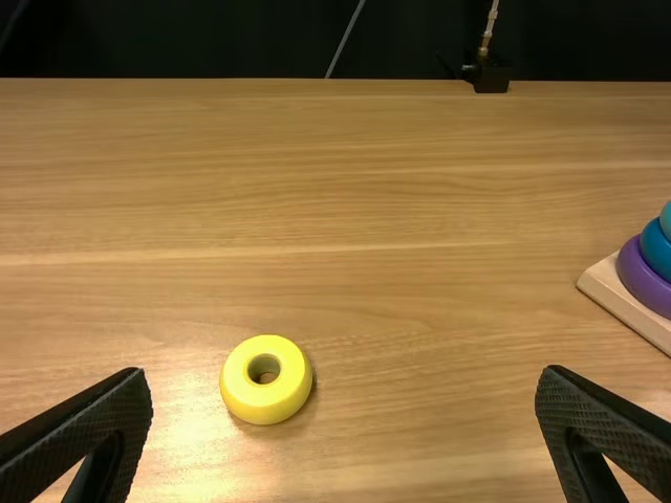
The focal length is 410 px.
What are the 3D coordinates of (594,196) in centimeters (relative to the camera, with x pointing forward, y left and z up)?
(38.2, -24.1, 5.0)

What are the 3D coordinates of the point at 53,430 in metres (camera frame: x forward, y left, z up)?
(0.062, 0.044, -0.028)

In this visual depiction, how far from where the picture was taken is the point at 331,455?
0.202 meters

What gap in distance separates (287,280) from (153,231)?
0.396 ft

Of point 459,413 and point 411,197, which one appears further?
point 411,197

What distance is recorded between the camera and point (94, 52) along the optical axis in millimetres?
570

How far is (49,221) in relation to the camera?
0.326 meters

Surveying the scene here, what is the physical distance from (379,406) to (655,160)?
428 millimetres

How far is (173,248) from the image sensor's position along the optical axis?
30.7 centimetres

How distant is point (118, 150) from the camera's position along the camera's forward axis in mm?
410

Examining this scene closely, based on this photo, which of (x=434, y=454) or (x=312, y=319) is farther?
(x=312, y=319)

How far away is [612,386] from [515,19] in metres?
0.626

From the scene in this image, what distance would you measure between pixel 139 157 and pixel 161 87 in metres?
0.181

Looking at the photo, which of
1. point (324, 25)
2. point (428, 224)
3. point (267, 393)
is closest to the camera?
point (267, 393)

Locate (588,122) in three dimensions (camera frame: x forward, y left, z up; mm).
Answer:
(506, -311, 159)

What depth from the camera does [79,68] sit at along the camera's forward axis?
58.1 cm

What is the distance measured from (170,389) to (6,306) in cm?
13.3

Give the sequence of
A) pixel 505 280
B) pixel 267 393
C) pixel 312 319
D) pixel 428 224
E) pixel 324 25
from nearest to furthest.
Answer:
1. pixel 267 393
2. pixel 312 319
3. pixel 505 280
4. pixel 428 224
5. pixel 324 25

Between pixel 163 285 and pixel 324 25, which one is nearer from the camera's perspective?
pixel 163 285

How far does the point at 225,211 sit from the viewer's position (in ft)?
1.128

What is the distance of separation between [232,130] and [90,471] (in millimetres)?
426

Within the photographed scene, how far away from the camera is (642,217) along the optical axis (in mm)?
361

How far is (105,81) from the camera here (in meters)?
0.542
